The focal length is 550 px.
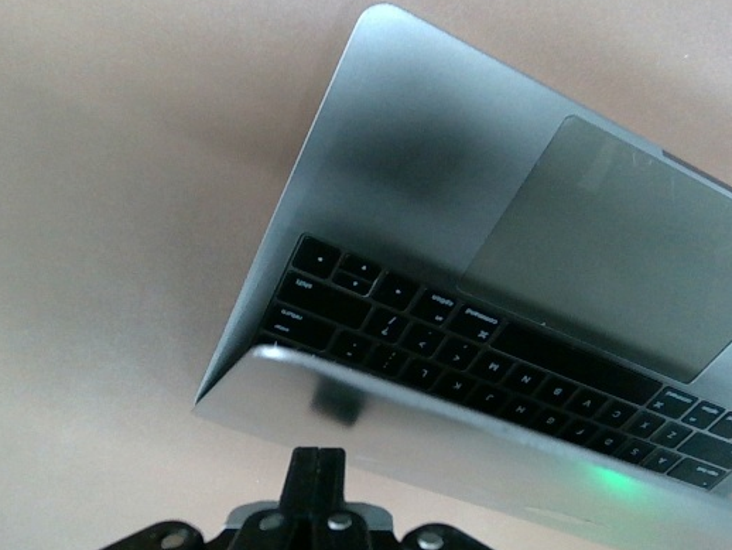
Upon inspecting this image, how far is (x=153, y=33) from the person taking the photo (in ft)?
0.619

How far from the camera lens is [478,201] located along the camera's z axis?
22.1cm

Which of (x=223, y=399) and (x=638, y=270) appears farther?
(x=223, y=399)

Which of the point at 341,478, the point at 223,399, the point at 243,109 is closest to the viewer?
the point at 341,478

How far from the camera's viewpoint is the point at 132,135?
207 millimetres

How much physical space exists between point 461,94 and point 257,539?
15.9cm

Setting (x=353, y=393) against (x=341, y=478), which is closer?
(x=341, y=478)

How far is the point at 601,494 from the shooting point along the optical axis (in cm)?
26.5

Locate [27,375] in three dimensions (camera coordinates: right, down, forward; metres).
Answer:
(-0.170, 0.050, 0.268)

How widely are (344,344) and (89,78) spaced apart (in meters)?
0.151

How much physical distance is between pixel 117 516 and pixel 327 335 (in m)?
0.192

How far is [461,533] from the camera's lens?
11.4 cm

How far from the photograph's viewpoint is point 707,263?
239mm

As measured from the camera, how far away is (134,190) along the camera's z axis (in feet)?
0.719

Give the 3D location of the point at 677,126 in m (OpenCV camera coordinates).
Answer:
(0.119, -0.057, 0.210)

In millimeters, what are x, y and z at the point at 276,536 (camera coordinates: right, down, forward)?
(-19, 54, 113)

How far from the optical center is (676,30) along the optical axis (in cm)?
19.2

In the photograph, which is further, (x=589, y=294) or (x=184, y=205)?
(x=589, y=294)

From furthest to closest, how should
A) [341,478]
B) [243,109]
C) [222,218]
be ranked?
[222,218] → [243,109] → [341,478]

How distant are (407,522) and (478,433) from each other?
5.10 inches

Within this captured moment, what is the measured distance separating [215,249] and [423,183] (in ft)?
0.303

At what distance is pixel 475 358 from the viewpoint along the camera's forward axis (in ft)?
0.864

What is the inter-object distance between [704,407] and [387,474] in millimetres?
167
